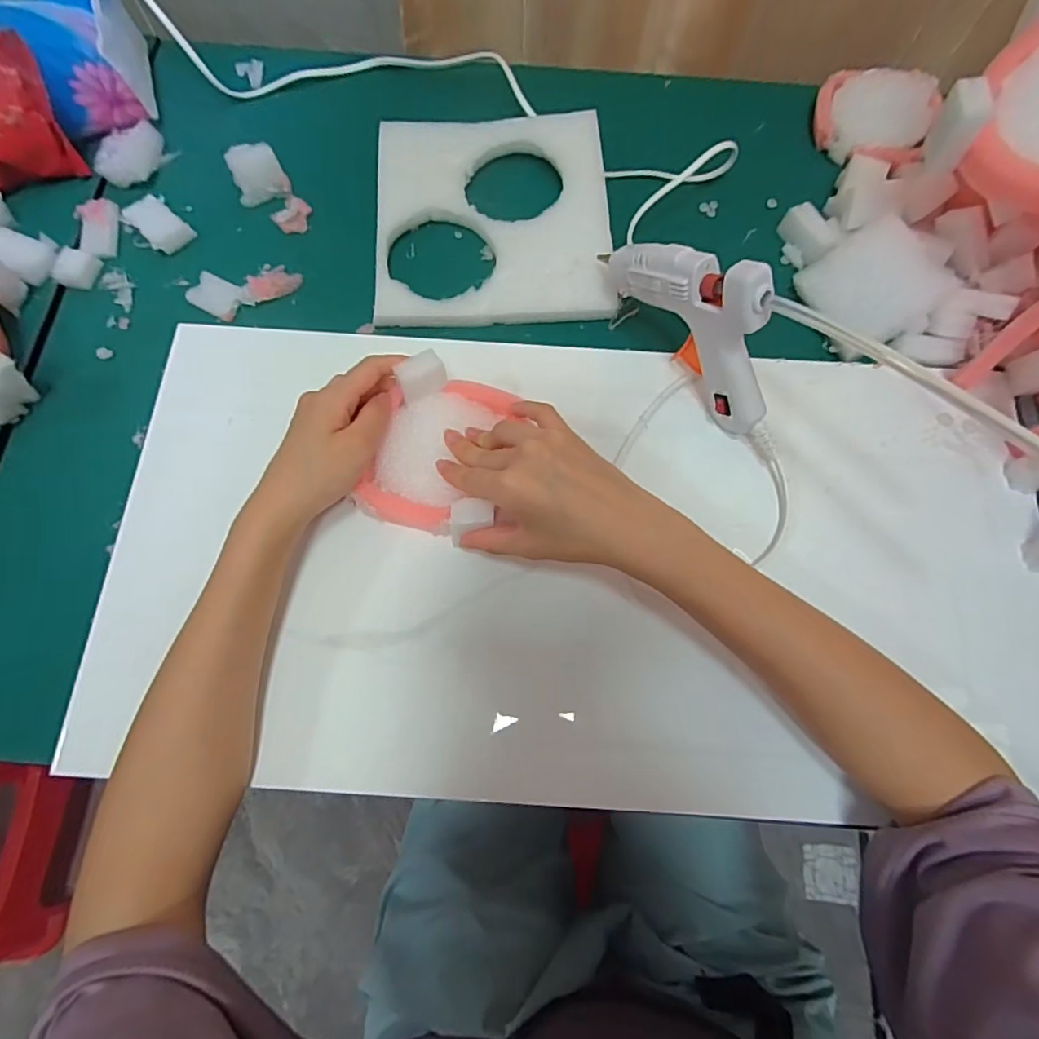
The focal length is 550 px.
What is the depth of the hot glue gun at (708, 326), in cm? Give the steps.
Opposite edges: (626, 245), (760, 420)
Actual size ~ 13.7 cm
Apparent size = sqrt((760 - 626)**2 + (420 - 245)**2) = 220 px
Distance = focal length * actual size / apparent size = 550 * 13.7 / 220 = 34.2 cm
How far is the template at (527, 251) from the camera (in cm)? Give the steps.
Opposite edges: (376, 218), (610, 218)
Actual size ~ 17.9 cm
Apparent size = 610 - 376 = 234 px
Distance = focal length * actual size / apparent size = 550 * 17.9 / 234 = 42.1 cm
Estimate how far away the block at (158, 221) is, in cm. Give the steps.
Opposite edges: (133, 202), (182, 248)
Actual size ~ 5.2 cm
Apparent size = sqrt((182 - 133)**2 + (248 - 202)**2) = 67 px
Distance = focal length * actual size / apparent size = 550 * 5.2 / 67 = 42.7 cm
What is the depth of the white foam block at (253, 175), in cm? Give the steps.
Opposite edges: (245, 143), (268, 202)
Actual size ~ 4.9 cm
Apparent size = sqrt((268 - 245)**2 + (202 - 143)**2) = 63 px
Distance = focal length * actual size / apparent size = 550 * 4.9 / 63 = 42.8 cm
